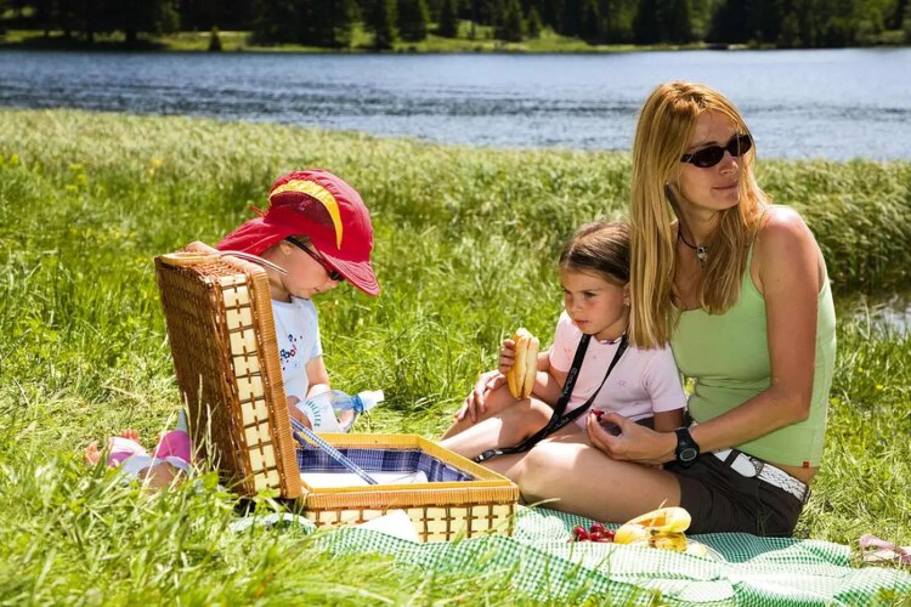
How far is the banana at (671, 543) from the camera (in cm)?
315.4
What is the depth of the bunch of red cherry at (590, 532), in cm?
321.5
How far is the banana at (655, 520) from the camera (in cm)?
325.4
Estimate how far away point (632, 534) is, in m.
3.186
